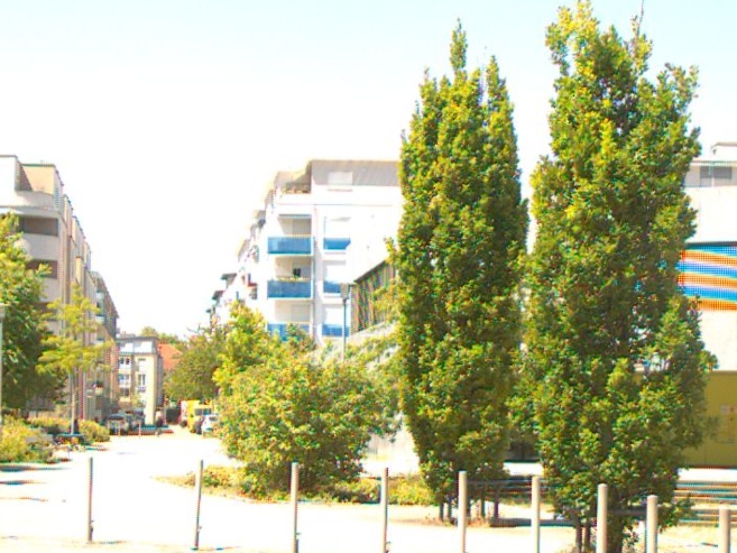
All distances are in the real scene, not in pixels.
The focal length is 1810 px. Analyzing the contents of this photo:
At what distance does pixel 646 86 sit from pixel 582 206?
1468 mm

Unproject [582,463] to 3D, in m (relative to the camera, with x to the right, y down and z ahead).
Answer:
(2.10, 1.75, 17.75)

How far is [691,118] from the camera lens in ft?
58.5

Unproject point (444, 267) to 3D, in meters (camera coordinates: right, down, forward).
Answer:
(1.10, -0.12, 26.24)

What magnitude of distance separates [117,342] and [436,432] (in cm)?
4430

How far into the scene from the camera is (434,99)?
2708 centimetres

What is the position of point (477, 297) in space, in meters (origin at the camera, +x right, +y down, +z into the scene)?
(1.56, 0.30, 26.25)

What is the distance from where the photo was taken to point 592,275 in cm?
1767

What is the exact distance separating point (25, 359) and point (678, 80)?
59839mm

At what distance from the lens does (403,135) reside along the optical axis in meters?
26.8

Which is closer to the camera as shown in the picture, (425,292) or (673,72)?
(673,72)

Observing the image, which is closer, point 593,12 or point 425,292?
point 593,12

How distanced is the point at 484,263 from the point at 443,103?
2345 mm

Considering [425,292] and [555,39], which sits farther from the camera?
[425,292]

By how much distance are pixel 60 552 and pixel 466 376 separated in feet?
27.8

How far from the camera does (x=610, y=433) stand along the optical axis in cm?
1833

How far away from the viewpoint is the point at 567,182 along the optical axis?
18239 mm

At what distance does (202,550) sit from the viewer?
19978mm

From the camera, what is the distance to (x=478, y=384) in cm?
2740

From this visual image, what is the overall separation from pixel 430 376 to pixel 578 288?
8.10 m

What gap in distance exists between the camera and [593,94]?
59.2ft
